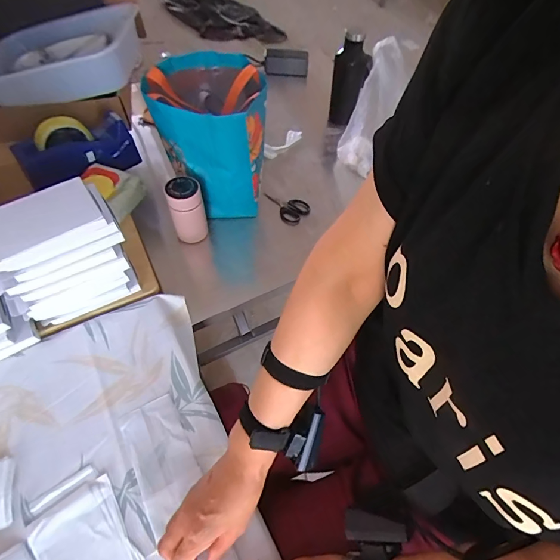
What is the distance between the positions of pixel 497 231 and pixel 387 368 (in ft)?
0.701

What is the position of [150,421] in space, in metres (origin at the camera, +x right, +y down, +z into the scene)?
(-0.181, 0.200, 0.524)

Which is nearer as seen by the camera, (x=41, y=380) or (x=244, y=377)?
(x=41, y=380)

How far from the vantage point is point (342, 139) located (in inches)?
35.42

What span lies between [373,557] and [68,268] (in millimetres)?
514

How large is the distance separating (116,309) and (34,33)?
804mm

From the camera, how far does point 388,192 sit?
11.63 inches

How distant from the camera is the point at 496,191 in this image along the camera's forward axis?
201 mm

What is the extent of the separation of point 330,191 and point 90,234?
0.561m

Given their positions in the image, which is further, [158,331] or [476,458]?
[158,331]

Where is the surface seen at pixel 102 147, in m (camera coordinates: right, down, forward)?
(-0.354, -0.266, 0.757)

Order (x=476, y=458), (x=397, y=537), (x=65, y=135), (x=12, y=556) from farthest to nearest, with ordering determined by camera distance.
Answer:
(x=65, y=135) > (x=12, y=556) > (x=397, y=537) > (x=476, y=458)

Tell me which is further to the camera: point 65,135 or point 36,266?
point 65,135

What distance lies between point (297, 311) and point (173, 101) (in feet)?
1.799

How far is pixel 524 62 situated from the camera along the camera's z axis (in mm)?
190

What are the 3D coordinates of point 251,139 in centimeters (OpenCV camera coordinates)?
(-4.9, -25.1, 66.3)

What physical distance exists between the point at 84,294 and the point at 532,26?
1.996 ft

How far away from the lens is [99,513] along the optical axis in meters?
0.466

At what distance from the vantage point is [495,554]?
0.307 metres

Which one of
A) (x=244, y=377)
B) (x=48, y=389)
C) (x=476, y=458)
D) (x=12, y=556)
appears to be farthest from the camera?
(x=244, y=377)

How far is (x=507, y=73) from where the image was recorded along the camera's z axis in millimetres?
196

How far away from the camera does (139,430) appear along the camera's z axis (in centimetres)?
51.8

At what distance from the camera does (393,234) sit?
0.991 ft
